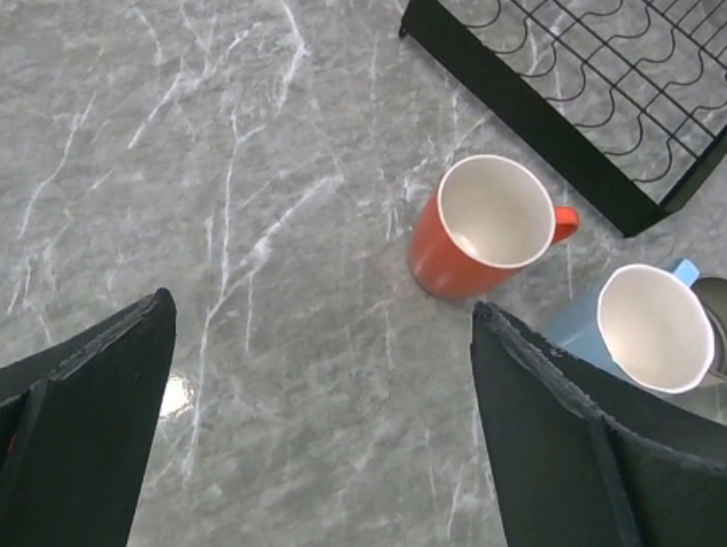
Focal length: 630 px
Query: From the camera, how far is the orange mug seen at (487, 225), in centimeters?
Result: 48.4
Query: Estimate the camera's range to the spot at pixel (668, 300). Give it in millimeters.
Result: 421
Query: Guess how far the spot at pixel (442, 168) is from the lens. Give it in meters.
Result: 0.540
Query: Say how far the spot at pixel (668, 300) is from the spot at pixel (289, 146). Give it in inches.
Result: 11.9
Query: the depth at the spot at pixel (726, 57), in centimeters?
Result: 64.9
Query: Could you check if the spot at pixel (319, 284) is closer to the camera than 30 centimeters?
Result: No.
